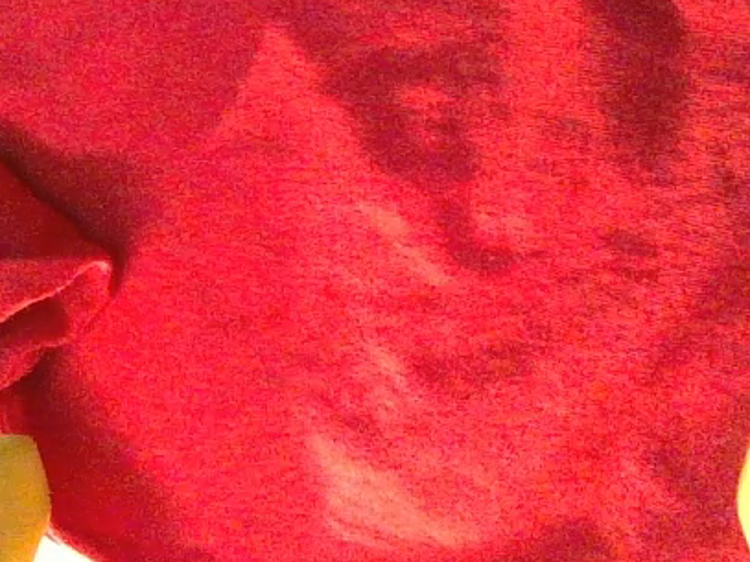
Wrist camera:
How big is the gap between the gripper tips and the red cloth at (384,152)? Give it in m. Leave out the unit.
0.077
